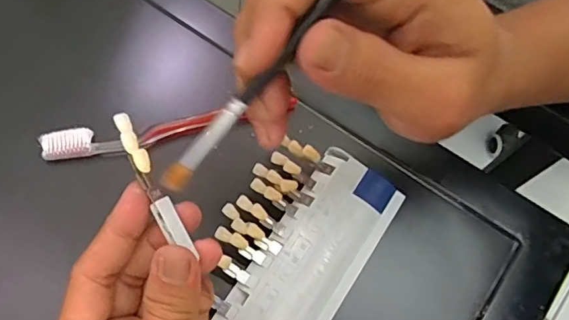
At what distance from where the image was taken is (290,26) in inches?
7.11

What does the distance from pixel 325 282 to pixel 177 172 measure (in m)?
0.16

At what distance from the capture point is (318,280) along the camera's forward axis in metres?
0.33

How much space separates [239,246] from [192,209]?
91 millimetres

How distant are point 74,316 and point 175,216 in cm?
6.4

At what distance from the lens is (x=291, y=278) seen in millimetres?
328

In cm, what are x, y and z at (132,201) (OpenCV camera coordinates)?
(-7.0, 1.9, 22.9)

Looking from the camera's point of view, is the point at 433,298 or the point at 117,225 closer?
the point at 117,225

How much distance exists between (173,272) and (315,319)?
5.36 inches

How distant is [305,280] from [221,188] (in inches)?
3.11

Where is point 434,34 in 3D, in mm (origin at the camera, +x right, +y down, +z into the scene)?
(56, -48, 208)

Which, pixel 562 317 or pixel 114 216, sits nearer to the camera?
pixel 114 216

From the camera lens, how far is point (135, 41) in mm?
591

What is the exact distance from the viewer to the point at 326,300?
331mm

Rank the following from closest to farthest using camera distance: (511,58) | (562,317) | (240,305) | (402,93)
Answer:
(402,93), (511,58), (240,305), (562,317)

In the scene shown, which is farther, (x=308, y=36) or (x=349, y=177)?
(x=349, y=177)

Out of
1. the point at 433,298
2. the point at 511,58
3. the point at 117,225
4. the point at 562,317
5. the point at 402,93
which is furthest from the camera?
the point at 562,317

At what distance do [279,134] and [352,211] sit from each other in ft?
0.49

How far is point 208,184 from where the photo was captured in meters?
0.33

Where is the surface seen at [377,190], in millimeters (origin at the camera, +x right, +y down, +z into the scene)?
(60, 21, 359)

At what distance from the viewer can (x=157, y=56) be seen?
608 mm

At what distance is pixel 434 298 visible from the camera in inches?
30.08

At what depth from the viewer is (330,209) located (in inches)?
13.76
